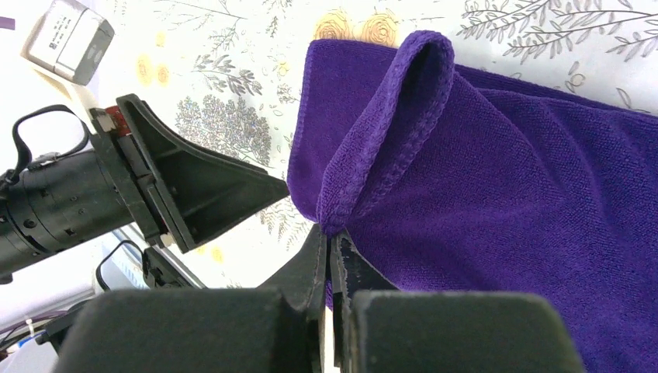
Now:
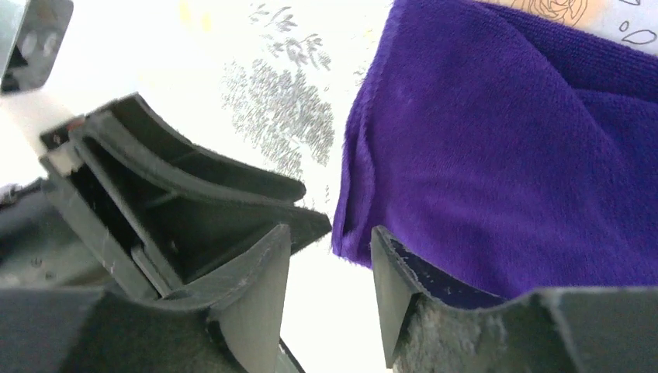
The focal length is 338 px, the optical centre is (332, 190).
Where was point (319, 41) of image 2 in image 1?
[251, 75]
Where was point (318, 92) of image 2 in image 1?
[255, 111]
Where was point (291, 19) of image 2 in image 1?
[230, 63]
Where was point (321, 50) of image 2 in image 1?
[254, 81]
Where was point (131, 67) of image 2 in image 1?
hidden
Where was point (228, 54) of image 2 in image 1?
[183, 96]
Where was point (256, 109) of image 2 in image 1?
[210, 134]
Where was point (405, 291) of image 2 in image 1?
on the gripper
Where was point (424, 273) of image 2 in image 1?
on the gripper
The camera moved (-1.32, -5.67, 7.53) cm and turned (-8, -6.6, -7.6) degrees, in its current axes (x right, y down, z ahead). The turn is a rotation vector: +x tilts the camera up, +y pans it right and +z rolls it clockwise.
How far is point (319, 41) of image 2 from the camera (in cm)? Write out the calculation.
In image 1: (251, 75)
Lens distortion: small
Without the rotation = (251, 75) rotated by (8, 6.6, 7.6) degrees = (307, 14)
Shift in y = 14 - 41 = -27 px
Pixels from centre = 14 - 190 = -176 px
Depth = (focal length * move down - pixels from centre * move ahead) / shift = (338 * (-5.67) - (-176) * 7.53) / (-27) = (-1916.46 - (-1325.28)) / (-27) = -591.18 / (-27) = 21.9 cm
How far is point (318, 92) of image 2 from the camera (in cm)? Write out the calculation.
In image 1: (255, 111)
Lens distortion: small
Without the rotation = (255, 111) rotated by (8, 6.6, 7.6) degrees = (307, 54)
Shift in y = 54 - 92 = -38 px
Pixels from centre = 54 - 190 = -136 px
Depth = (focal length * move down - pixels from centre * move ahead) / shift = (338 * (-5.67) - (-136) * 7.53) / (-38) = (-1916.46 - (-1024.08)) / (-38) = -892.38 / (-38) = 23.5 cm
